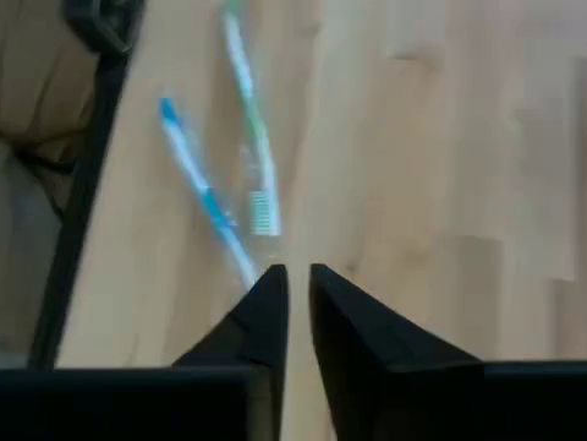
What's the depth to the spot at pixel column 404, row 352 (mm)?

63 mm

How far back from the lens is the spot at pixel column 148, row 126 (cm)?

28.4 cm

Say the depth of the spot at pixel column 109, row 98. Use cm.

28.7 cm

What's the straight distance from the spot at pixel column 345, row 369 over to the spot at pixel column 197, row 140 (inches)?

9.2 in

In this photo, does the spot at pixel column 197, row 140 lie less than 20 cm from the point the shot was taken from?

Nope

